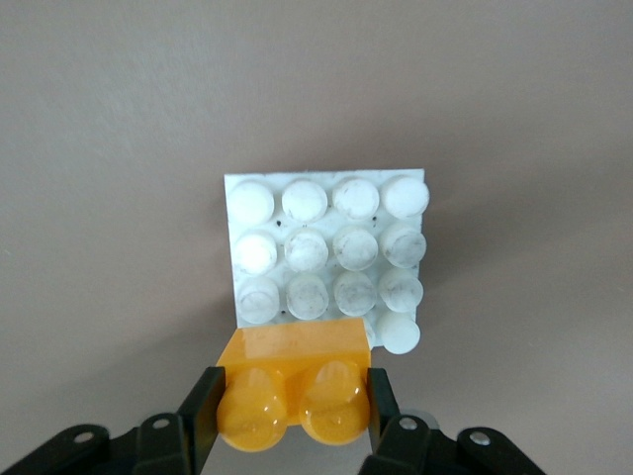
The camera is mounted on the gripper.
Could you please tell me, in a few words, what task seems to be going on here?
Stacking toy building bricks
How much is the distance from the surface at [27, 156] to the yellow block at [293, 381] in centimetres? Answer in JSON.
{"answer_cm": 20.4}
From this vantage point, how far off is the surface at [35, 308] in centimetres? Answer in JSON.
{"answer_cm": 24.6}
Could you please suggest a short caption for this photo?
Gripper holding an orange brick by a white studded piece
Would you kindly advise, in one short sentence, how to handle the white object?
Grip it by its flat sides and keep the studs facing up.
